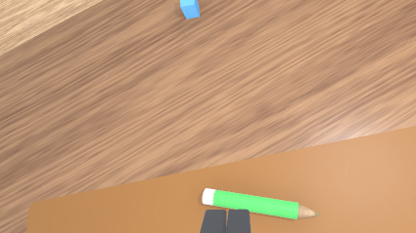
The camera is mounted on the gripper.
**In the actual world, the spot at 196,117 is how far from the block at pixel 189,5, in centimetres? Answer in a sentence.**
A string stretched from the spot at 196,117 to the block at pixel 189,5 would measure 16.7 centimetres.

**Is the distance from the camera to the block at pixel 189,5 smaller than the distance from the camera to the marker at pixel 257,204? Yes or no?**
No.

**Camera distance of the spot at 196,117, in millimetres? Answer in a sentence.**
The distance from the camera to the spot at 196,117 is 402 millimetres.

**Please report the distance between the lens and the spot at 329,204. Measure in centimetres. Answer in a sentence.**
Measured from the camera, the spot at 329,204 is 33.1 centimetres away.

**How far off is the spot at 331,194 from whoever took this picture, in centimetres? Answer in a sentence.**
The camera sees the spot at 331,194 at a depth of 33.3 centimetres.

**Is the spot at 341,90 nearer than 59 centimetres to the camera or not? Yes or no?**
Yes.

